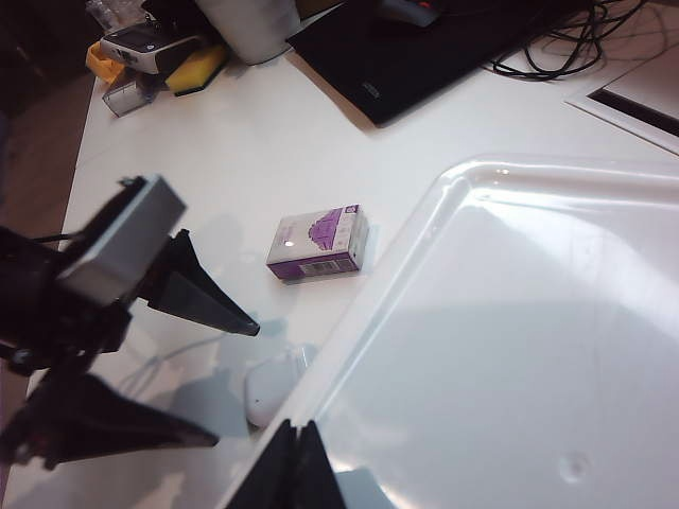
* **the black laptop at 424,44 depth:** 22.2 inches
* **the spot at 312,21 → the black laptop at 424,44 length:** 13.6 inches
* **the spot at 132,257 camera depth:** 8.7 inches
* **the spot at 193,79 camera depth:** 32.4 inches
